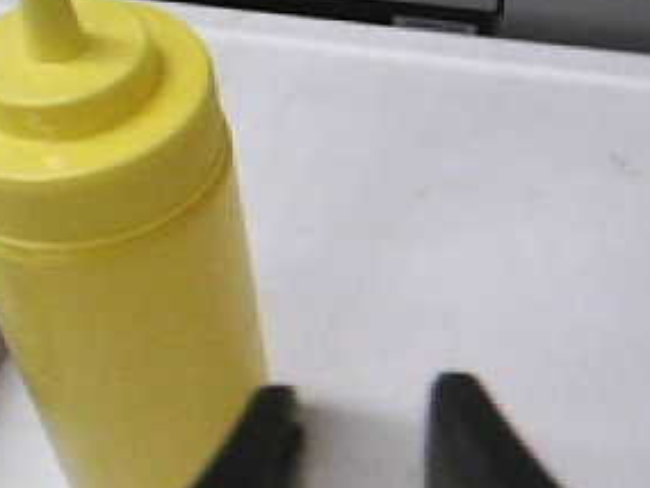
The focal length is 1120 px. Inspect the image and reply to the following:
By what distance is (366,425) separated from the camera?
0.365 m

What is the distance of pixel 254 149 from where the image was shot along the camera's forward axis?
0.452m

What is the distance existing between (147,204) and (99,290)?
0.024 metres

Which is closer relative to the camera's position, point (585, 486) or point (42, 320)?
point (42, 320)

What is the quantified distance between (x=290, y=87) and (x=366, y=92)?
0.032m

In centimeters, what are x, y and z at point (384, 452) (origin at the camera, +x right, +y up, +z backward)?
(1.9, -6.5, -35.9)

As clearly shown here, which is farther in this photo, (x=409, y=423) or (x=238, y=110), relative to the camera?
(x=238, y=110)

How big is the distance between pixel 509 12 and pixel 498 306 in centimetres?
15.9

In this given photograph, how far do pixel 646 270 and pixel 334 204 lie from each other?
0.387ft

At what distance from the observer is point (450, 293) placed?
0.399 meters

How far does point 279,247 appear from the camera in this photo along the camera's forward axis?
16.41 inches

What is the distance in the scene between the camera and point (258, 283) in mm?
406

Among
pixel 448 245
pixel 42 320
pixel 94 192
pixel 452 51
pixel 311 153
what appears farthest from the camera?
pixel 452 51

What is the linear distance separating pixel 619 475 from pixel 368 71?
0.208 meters

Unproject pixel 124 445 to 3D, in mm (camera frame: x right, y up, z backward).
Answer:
(-49, -49, -284)

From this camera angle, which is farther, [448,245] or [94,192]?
[448,245]

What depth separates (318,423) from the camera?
36.7 centimetres

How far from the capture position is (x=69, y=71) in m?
0.221

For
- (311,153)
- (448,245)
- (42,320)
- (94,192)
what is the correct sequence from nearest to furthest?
1. (94,192)
2. (42,320)
3. (448,245)
4. (311,153)

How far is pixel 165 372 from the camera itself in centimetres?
26.5

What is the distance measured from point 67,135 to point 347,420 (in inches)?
6.92

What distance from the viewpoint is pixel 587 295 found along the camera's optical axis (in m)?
0.395

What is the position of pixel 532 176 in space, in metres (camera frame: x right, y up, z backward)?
(0.081, 0.026, -0.433)
